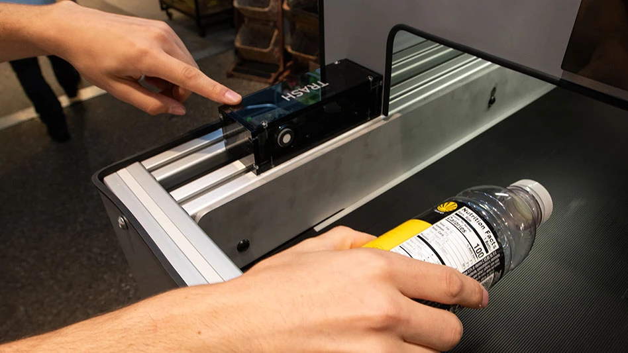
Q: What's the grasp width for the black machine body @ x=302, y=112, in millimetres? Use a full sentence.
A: The real-world width of the black machine body @ x=302, y=112 is close to 71 millimetres.
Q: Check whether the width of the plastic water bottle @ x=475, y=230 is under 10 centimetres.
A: yep
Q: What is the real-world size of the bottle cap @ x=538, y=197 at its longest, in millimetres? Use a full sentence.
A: The estimate for the length of the bottle cap @ x=538, y=197 is 37 millimetres.
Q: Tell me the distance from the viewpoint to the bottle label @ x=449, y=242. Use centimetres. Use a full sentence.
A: Seen from the camera, the bottle label @ x=449, y=242 lies at a depth of 42.9 centimetres.
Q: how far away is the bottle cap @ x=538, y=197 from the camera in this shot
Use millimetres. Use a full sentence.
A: The bottle cap @ x=538, y=197 appears at a camera distance of 509 millimetres.
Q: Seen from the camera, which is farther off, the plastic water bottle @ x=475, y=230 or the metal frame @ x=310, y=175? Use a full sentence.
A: Ranking the plastic water bottle @ x=475, y=230 and the metal frame @ x=310, y=175 by depth, the farther comes out as the metal frame.
